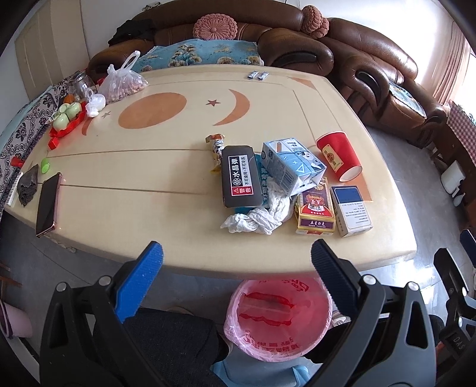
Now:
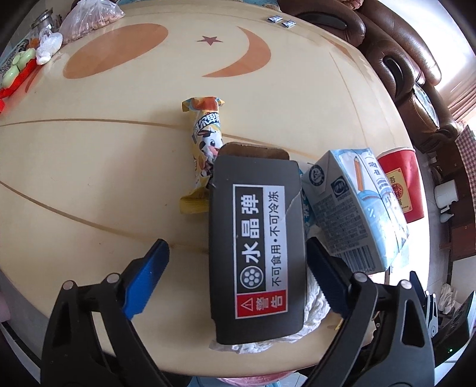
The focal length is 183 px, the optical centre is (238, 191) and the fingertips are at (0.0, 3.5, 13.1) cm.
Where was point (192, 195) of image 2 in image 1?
[214, 168]
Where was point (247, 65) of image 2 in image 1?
[236, 115]
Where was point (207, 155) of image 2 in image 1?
[219, 153]
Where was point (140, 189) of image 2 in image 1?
[191, 174]
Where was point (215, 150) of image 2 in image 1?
[221, 150]
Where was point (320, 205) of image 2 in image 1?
[268, 166]
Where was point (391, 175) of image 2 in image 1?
[324, 150]
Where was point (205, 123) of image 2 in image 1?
[217, 143]
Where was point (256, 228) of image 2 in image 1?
[237, 167]
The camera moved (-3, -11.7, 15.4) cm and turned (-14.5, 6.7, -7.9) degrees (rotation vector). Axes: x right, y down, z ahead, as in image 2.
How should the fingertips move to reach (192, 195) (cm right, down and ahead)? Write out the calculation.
In image 1: (214, 168)
Lens distortion: small
With the camera's turn undone = (214, 168) rotated by (14.5, -6.7, 7.9) degrees = (196, 112)
Shift in y = 112 - 195 = -83 px
Pixels from centre = 112 - 191 = -79 px
Depth = (focal length * move down - pixels from centre * move ahead) / shift = (183 * (-11.7) - (-79) * 15.4) / (-83) = (-2141.1 - (-1216.6)) / (-83) = -924.5 / (-83) = 11.1 cm
Right of the camera = (x - centre x) * depth / focal length = (192 - 238) * 11.1 / 183 = -2.8 cm
Down from the camera = (y - centre y) * depth / focal length = (195 - 191) * 11.1 / 183 = 0.2 cm
From the fingertips = (right, down, depth) - fingertips = (-2.8, 0.2, 11.1) - (0.0, 3.5, 13.1) = (-2.8, -3.3, -2.0) cm
Between the fingers? no
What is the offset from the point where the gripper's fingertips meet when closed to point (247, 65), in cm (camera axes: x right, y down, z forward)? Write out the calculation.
In image 1: (236, 115)
Lens distortion: noticeable, but triangulation still works here
With the camera's turn undone = (236, 115) rotated by (14.5, -6.7, 7.9) degrees = (228, 51)
Shift in x = 228 - 247 = -19 px
Pixels from centre = 228 - 238 = -10 px
Depth = (focal length * move right - pixels from centre * move ahead) / shift = (183 * (-3) - (-10) * 15.4) / (-19) = (-549 - (-154)) / (-19) = -395 / (-19) = 20.8 cm
Right of the camera ~ 1.3 cm
Down from the camera ~ -17.4 cm
From the fingertips = (right, down, depth) - fingertips = (1.3, -17.4, 20.8) - (0.0, 3.5, 13.1) = (1.3, -20.9, 7.7) cm
Between the fingers? no
